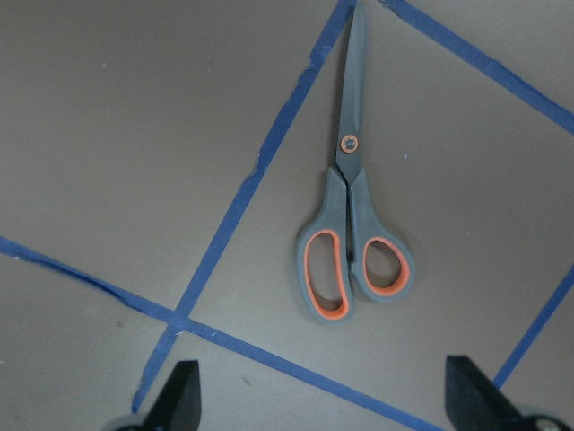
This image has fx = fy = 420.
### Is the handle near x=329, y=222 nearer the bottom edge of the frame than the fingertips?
No.

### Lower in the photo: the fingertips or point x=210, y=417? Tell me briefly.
Point x=210, y=417 is lower in the photo.

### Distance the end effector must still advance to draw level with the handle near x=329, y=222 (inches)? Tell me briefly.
Something like 4.4in.

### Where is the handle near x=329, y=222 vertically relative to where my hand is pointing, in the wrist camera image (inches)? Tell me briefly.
Target offset 1.7in up.

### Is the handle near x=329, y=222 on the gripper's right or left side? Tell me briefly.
Right for the handle near x=329, y=222.

